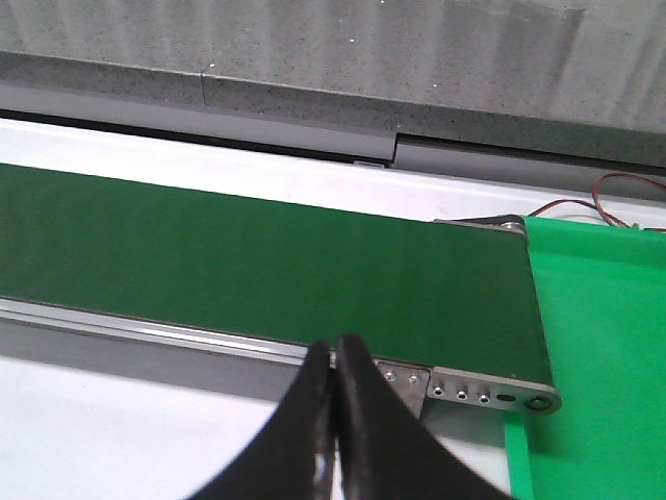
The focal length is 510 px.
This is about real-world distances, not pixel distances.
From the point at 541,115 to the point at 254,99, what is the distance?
1.046 feet

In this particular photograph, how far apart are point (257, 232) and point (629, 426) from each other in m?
0.319

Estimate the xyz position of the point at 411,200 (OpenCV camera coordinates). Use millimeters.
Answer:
(94, -43, 588)

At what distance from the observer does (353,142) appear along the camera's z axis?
0.627m

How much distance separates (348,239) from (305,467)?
0.360 m

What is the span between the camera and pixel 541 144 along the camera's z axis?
0.572m

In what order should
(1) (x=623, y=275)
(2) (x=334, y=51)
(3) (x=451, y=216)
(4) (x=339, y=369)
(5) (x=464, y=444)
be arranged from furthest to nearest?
1. (2) (x=334, y=51)
2. (3) (x=451, y=216)
3. (1) (x=623, y=275)
4. (5) (x=464, y=444)
5. (4) (x=339, y=369)

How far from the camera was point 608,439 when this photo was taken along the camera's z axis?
0.374 metres

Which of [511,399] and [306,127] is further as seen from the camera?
[306,127]

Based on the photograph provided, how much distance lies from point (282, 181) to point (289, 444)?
54.2cm

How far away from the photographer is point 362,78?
1.985 feet

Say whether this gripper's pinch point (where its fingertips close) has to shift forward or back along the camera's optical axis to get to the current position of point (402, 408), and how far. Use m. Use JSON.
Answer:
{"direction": "back", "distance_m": 0.034}

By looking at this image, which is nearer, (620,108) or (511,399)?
(511,399)

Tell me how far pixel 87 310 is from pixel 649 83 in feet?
2.232

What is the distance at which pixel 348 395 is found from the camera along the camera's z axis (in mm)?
88

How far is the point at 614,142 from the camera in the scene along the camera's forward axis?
0.558 metres

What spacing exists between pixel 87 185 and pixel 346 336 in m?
0.413

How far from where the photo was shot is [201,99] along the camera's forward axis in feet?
1.971

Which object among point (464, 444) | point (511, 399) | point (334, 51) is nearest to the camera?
point (511, 399)

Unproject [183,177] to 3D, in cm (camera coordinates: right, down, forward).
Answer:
(-17.0, -7.0, 59.9)

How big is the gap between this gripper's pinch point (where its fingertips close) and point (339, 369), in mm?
22

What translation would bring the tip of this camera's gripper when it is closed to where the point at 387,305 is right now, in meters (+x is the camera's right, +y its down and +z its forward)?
(0.039, 0.017, 0.255)

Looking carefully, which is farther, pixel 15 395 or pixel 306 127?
pixel 306 127

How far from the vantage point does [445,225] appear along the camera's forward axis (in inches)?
17.46

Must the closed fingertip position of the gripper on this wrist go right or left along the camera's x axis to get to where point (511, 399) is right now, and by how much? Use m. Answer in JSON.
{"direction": "right", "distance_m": 0.115}

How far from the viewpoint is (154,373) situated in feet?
1.328

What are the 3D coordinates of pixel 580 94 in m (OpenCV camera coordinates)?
(0.294, -0.168, 0.607)
